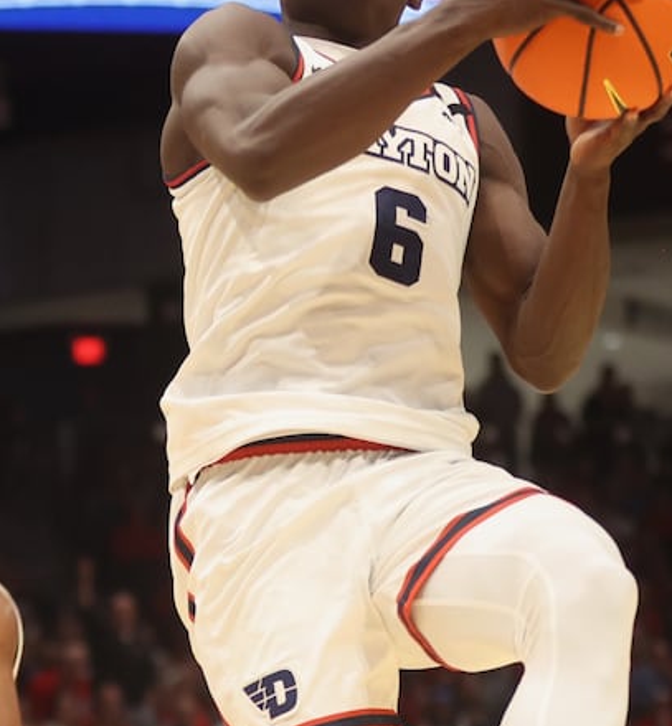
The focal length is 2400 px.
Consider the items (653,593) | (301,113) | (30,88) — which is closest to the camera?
(301,113)

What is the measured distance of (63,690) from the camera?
15.3m

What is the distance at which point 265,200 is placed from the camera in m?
3.88

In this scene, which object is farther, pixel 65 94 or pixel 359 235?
pixel 65 94

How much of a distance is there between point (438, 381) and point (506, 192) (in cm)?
50

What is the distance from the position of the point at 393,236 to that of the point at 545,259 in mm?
335

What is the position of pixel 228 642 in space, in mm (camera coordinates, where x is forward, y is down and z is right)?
(3954, 463, -178)

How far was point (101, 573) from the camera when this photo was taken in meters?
18.8

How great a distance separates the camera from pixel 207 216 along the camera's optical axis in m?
4.19

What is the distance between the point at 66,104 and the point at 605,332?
228 inches

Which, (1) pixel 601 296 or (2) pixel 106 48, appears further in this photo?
(2) pixel 106 48

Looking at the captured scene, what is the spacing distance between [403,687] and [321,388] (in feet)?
44.3

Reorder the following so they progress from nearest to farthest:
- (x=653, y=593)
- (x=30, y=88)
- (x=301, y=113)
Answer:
(x=301, y=113)
(x=653, y=593)
(x=30, y=88)

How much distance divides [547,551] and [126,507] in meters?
15.7

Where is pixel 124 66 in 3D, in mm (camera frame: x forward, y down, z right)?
(21076, -2570, -1839)

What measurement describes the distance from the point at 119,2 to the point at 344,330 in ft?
49.7

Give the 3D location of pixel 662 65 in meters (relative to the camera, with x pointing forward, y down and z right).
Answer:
(3.97, -0.49, 0.53)

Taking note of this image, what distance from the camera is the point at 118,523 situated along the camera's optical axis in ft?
62.8

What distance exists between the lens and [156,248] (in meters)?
22.3

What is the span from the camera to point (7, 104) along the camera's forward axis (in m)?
22.8

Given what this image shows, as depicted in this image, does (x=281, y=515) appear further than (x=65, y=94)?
No

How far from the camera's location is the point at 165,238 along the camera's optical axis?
2225cm

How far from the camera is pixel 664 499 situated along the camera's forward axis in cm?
2042
